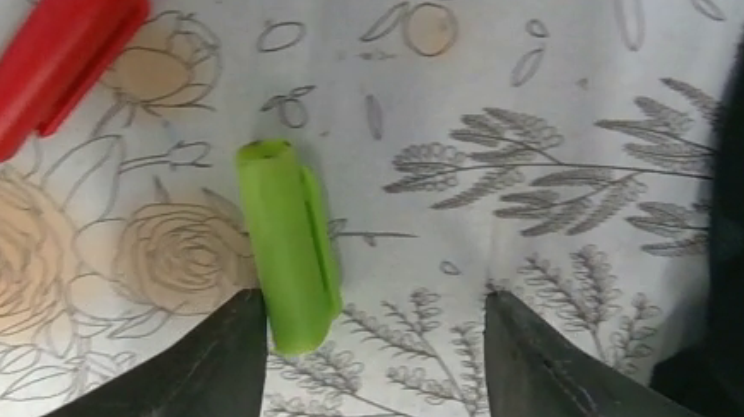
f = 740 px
how far away is the lime-green pen cap seen at 284,211 from the camera in this shot
Round it. Answer: around 0.13 metres
Range to the red cap seen at 93,5? Round it. Answer: around 0.11 metres
